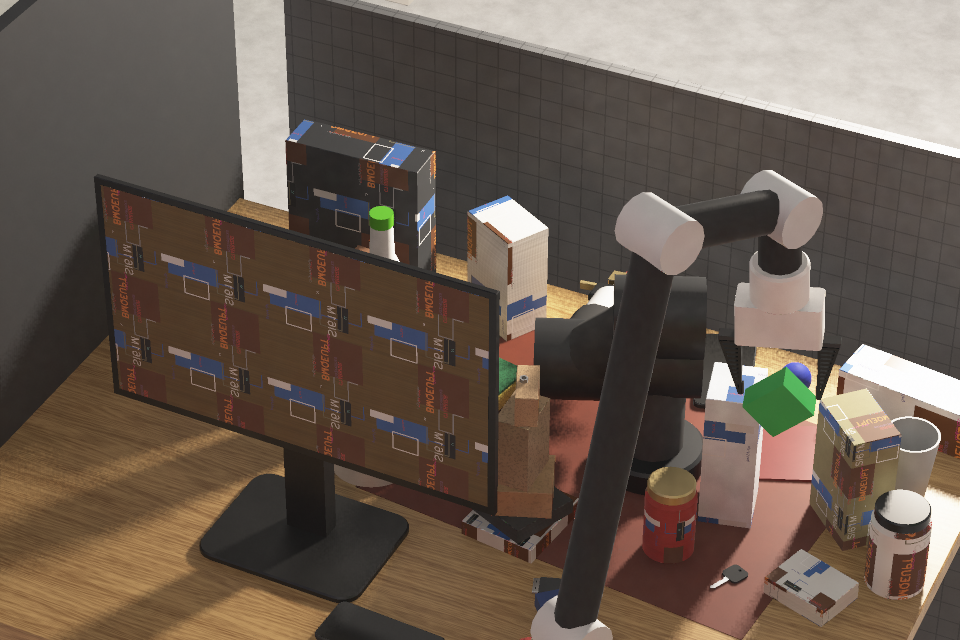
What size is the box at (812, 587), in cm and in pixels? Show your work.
Real size: about 9.4 cm
Edges: (777, 567), (844, 607)
Size in the image = sqrt((844 - 777)^2 + (607 - 567)^2) = 78 px
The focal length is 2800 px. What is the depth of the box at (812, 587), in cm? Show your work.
Depth = focal length * real size / size in the image = 2800 * 9.4 / 78 = 337.4 cm
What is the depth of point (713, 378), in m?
3.370
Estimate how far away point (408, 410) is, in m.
3.216
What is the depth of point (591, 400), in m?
3.523
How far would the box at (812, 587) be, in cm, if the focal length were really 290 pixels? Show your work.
Depth = focal length * real size / size in the image = 290 * 9.4 / 78 = 34.9 cm
